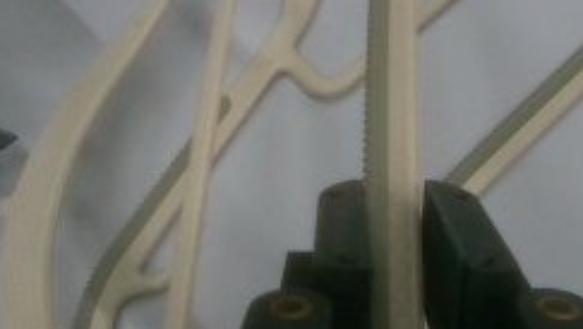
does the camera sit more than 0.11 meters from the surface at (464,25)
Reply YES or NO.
YES
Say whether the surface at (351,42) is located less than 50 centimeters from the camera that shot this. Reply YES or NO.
YES
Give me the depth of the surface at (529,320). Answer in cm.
6.1 centimeters
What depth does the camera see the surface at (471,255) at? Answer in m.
0.070 meters
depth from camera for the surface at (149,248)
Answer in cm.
18.2 centimeters
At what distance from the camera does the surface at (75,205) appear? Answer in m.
0.192 meters
